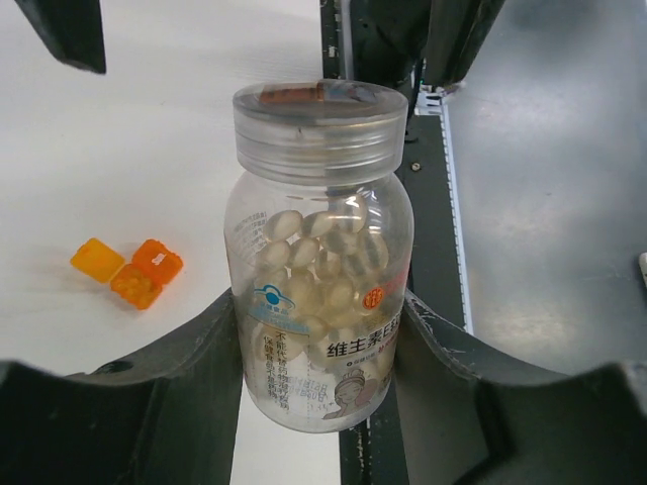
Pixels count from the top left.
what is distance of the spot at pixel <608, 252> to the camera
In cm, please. 50.0
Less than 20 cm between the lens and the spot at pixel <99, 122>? no
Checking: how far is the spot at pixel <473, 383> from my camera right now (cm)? 6.1
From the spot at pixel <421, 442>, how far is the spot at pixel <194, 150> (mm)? 383
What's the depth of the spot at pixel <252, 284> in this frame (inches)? 3.8
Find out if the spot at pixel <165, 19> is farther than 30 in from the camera no
